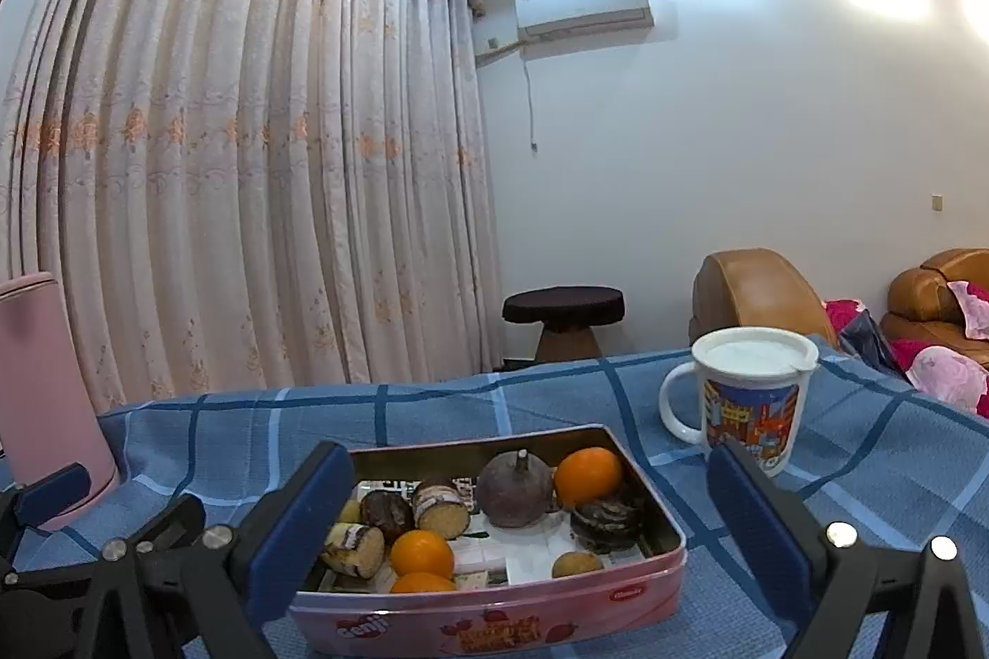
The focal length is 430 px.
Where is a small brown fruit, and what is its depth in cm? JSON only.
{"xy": [576, 562], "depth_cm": 19.9}
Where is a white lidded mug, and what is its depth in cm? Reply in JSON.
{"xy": [746, 398], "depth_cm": 25.7}
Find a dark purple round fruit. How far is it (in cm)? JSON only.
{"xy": [515, 489], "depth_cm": 25.0}
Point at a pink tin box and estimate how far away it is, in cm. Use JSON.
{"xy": [652, 597], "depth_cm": 16.6}
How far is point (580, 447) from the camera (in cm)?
31.1
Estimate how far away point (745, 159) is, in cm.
205.0
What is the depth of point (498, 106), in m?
2.479
